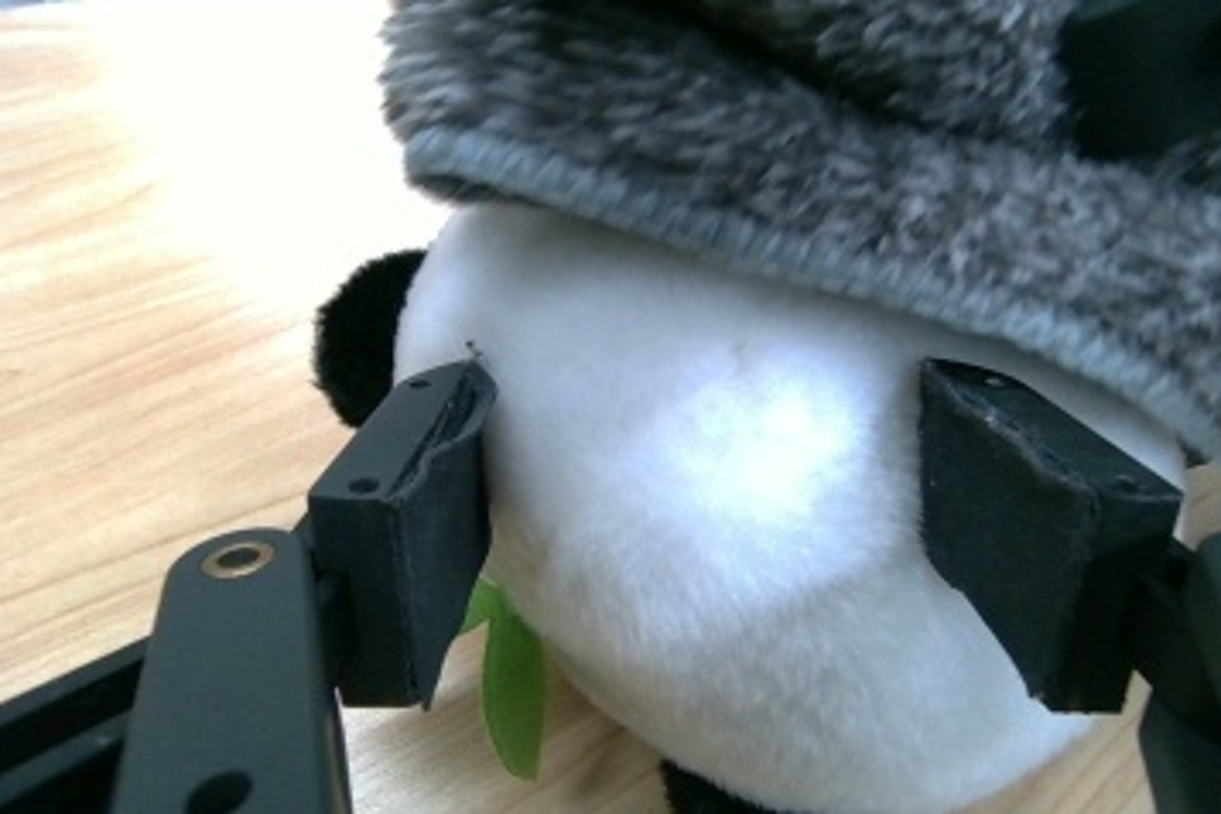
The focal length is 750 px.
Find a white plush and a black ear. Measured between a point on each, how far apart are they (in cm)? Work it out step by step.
White plush: at (709, 566), depth ≈ 8.0 cm
Black ear: at (357, 326), depth ≈ 13.6 cm
Difference across the image ≈ 6.6 cm
Depth difference = 13.6 - 8.0 = 5.6 cm
Distance = √(difference across the image² + depth difference²) = √(6.6² + 5.6²) = 8.7 cm
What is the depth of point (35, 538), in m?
0.16
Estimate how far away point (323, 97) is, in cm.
27.3
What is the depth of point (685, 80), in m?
0.08
